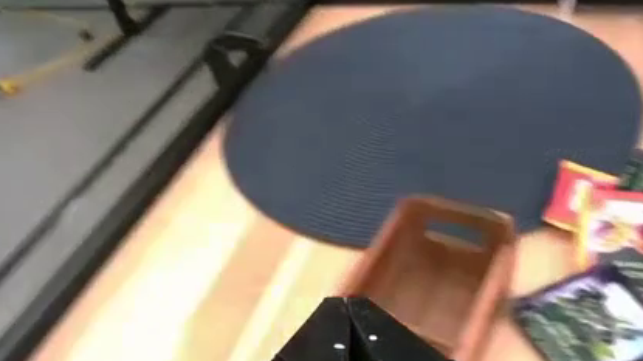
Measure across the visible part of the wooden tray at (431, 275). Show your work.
True span ≈ 8.2 cm
Edge pixels: (379, 231), (501, 299)
Apparent span = √((501 − 379)² + (299 − 231)²) = 140 px
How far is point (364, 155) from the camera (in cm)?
44.3
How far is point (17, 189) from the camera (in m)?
2.085
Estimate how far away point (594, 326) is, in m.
0.292
